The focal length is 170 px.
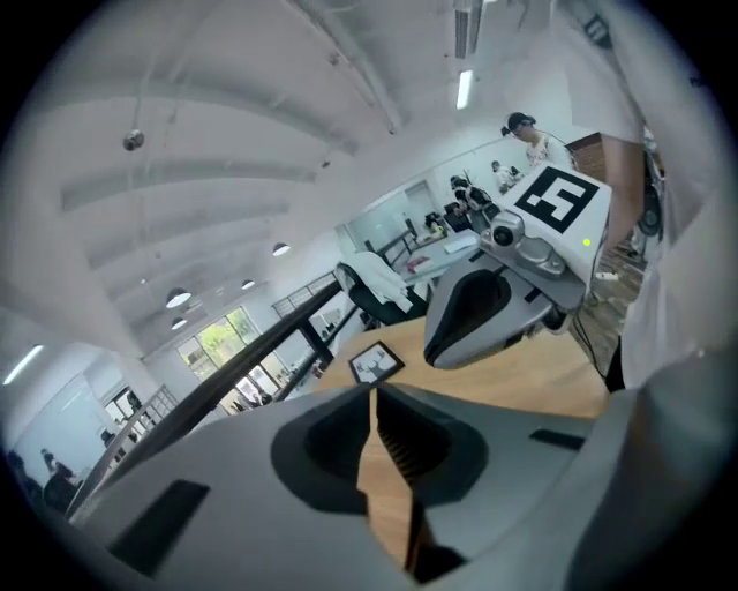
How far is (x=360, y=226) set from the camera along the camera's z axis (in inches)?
196.98

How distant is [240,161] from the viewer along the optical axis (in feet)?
7.407

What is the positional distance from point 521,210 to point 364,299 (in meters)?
0.778

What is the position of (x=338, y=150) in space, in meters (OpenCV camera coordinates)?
(-0.753, -3.439, 3.396)

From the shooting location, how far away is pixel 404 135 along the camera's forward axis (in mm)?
3284

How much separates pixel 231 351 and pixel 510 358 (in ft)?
22.509

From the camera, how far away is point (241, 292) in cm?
545.7

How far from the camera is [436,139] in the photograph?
121.39 inches

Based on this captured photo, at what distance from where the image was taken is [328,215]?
16.186 feet

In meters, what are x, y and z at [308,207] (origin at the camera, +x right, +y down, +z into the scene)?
(-1.920, -2.742, 4.909)

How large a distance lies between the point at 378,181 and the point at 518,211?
495.7 cm

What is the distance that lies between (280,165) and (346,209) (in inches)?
85.11

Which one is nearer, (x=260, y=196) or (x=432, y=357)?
(x=432, y=357)

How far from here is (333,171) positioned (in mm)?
4201

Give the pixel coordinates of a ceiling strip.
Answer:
(466, 87)

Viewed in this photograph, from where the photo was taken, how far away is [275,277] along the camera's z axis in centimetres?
588.8

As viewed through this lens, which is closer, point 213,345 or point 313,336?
point 313,336
